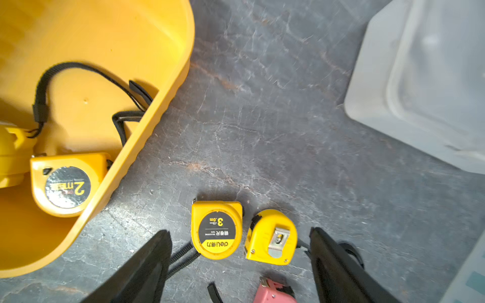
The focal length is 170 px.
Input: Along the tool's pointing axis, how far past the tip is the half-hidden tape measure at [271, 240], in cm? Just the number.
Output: 6.9
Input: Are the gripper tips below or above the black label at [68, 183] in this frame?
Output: below
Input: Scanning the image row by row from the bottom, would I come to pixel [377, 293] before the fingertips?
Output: yes
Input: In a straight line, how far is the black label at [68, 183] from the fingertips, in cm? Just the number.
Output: 17.1
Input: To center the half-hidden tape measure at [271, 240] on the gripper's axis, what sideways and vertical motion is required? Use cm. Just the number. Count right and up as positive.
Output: (3.7, -9.0)
